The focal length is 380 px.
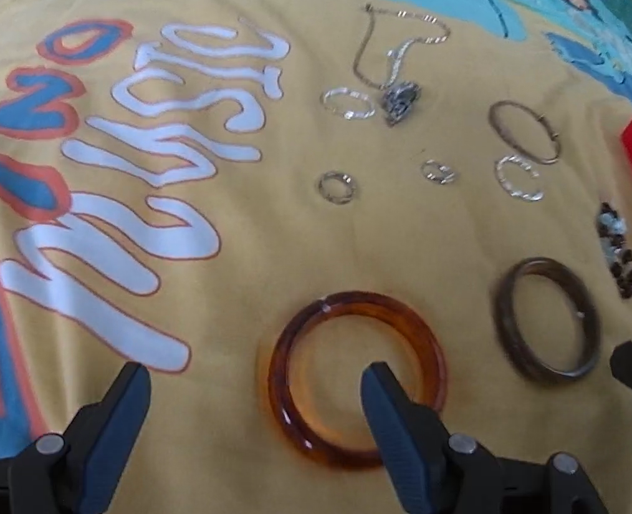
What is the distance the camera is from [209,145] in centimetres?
20.3

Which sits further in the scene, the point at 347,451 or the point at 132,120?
the point at 132,120

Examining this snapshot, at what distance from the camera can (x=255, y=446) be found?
0.131 m

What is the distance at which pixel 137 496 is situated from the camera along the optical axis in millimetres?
111

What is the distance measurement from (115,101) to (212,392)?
19.9cm

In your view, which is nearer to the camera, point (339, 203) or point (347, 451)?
point (347, 451)

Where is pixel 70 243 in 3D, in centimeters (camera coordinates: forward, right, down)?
(15.4, -11.5, -0.7)

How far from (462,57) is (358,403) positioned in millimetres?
319

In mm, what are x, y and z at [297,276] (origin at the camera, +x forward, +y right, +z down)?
(172, -8, 9)

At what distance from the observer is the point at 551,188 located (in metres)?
0.241

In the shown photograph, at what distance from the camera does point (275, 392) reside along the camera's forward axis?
141 mm

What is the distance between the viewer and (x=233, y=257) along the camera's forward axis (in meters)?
0.170

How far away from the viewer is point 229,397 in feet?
0.454

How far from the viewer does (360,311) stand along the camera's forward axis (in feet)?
0.549

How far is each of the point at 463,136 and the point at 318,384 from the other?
0.202 m

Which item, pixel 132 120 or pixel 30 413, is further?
pixel 132 120

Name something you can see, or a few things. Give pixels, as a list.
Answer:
- amber bangle [353,379]

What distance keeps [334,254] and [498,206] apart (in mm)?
118
